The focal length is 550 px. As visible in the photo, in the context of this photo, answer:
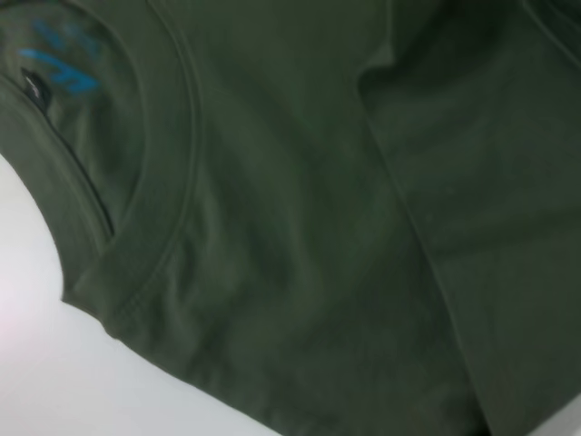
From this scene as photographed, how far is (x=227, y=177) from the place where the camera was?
0.219 meters

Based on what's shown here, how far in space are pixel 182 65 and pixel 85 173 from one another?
6.1cm

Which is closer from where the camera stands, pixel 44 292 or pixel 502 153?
pixel 502 153

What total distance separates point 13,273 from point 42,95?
0.078 m

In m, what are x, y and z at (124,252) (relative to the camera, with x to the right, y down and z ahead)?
(-0.070, 0.013, 0.226)

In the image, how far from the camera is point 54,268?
0.774ft

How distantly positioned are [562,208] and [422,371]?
0.074 m

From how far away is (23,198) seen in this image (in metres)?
0.243

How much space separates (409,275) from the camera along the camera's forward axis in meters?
0.198

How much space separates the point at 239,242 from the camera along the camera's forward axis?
21.5 cm

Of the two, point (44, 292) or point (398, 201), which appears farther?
point (44, 292)

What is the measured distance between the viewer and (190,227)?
0.221m

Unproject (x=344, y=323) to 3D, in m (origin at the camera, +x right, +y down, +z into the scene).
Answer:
(0.018, 0.038, 0.202)

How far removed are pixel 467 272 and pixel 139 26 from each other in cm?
16.6

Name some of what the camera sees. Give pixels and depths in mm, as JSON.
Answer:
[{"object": "collar", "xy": [153, 237], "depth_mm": 224}]

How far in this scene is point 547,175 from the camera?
19.0 centimetres

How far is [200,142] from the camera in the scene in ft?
0.731
